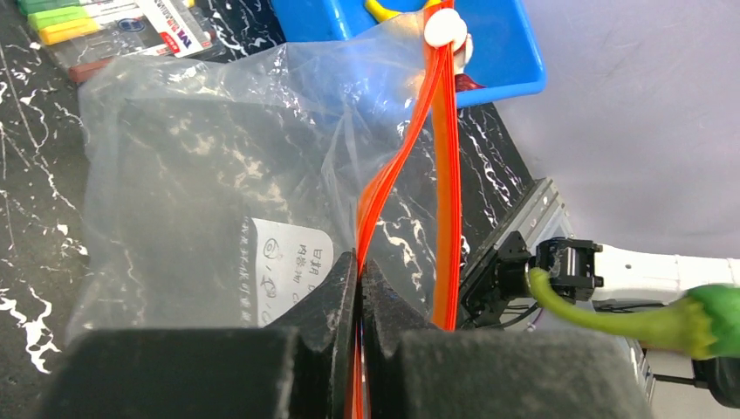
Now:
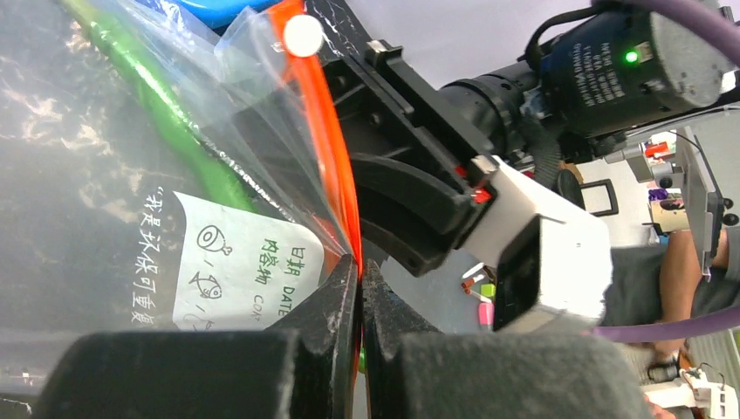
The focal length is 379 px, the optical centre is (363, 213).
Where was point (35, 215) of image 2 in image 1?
[223, 247]
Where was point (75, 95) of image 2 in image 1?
[274, 161]
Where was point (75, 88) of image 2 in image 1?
[276, 156]
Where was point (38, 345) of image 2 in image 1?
hidden
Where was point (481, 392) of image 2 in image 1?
on the gripper
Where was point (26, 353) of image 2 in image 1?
hidden
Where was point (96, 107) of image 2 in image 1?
[285, 172]
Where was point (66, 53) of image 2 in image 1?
[278, 129]
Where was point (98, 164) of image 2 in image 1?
[274, 217]
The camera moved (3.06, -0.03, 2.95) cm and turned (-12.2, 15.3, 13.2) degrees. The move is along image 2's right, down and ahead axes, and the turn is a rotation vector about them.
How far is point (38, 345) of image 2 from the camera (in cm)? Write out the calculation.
Same point in image 1: hidden, so can't triangulate
Depth: about 27.1 cm
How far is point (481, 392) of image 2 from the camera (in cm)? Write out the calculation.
Same point in image 1: it moves with the camera, so can't triangulate
Depth: about 3.0 cm
